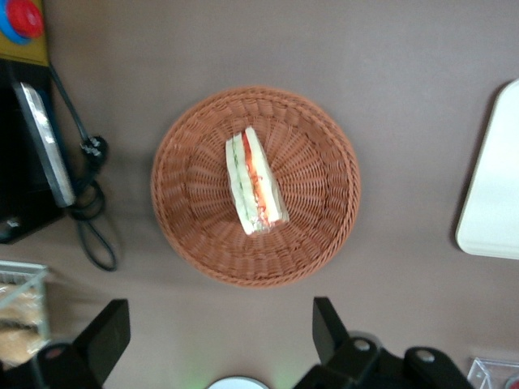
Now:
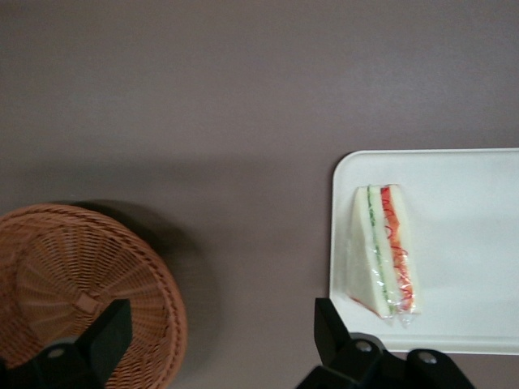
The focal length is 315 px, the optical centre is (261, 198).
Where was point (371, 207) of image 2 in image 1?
out of view
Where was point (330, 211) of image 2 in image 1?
[482, 130]
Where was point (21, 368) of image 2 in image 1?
on the gripper
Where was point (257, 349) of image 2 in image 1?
[387, 248]
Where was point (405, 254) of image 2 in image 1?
out of view
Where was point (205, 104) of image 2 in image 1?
[403, 20]
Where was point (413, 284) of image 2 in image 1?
out of view
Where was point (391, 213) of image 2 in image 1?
out of view
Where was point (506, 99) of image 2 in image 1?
out of view
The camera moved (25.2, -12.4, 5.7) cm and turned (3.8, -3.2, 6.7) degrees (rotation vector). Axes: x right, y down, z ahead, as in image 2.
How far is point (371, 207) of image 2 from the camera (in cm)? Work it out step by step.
Match in image 1: out of view, so can't triangulate
Depth by eye ≈ 36.0 cm
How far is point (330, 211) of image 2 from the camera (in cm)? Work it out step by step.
Match in image 1: (482, 130)
Lens distortion: small
With the camera's turn undone = (482, 130) rotated by (-3.8, 3.2, -6.7) degrees = (497, 122)
Shift in x = 497 − 330 = 167 px
Pixels from centre = 497 − 261 = 236 px
Depth = (focal length × move right − pixels from centre × move ahead) / shift = (315 × 25.2 − 236 × 5.7) / 167 = (7938 − 1345.2) / 167 = 6592.8 / 167 = 39.5 cm
